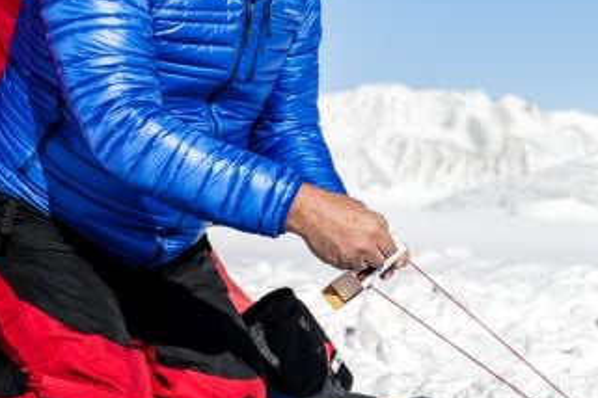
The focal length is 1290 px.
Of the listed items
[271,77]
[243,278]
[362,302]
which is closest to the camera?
[271,77]

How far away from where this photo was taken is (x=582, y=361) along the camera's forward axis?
17.5 feet

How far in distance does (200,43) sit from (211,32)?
4 centimetres

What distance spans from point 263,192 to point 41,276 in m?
0.90

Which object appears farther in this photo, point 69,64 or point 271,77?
point 271,77

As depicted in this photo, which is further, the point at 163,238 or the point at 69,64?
the point at 163,238

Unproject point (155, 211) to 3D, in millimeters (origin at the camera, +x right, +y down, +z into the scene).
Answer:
(-419, 34, 3874)

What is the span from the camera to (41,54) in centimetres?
370

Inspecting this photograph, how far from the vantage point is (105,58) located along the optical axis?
326cm

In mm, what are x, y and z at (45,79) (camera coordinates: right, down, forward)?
(-708, -340, 3712)

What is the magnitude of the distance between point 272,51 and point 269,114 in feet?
1.24

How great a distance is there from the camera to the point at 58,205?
385 cm

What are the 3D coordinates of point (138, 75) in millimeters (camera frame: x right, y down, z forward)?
(-397, -310, 3267)

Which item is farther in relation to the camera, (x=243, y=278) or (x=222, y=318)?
(x=243, y=278)

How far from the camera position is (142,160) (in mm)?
3170

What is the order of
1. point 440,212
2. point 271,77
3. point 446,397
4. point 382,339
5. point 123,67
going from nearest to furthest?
point 123,67 → point 271,77 → point 446,397 → point 382,339 → point 440,212

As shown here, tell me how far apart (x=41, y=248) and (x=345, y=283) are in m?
1.01

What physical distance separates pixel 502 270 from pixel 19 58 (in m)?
5.56

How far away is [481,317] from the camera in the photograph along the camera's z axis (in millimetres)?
6538

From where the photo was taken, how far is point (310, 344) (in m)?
4.37

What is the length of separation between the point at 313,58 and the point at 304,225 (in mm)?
1134

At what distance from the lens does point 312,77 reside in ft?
13.7

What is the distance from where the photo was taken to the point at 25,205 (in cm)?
383
